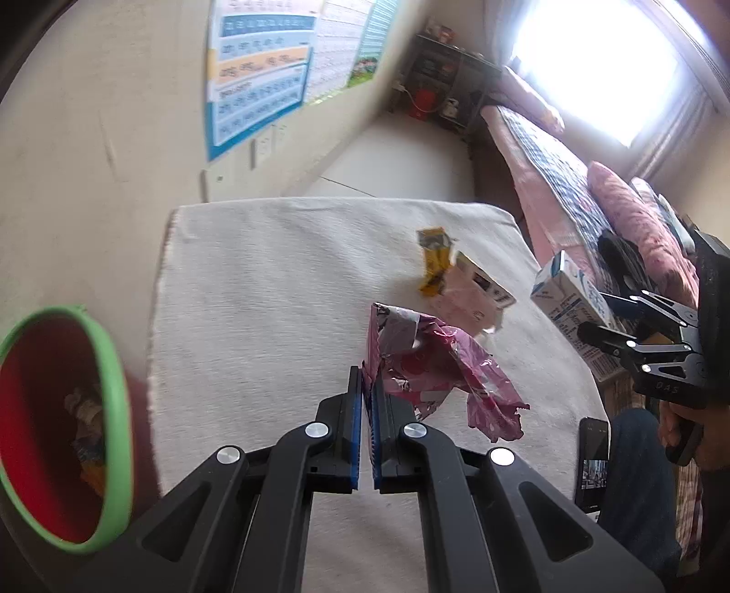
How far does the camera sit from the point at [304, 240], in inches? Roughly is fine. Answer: approx. 12 in
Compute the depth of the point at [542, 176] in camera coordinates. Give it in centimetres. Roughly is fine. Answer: approx. 68 cm
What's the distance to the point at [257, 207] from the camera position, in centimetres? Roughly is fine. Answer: approx. 30 cm
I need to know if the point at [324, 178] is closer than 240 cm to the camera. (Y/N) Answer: Y
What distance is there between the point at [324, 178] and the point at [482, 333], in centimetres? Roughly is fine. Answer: approx. 104 cm
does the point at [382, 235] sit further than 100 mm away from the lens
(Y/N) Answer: Y
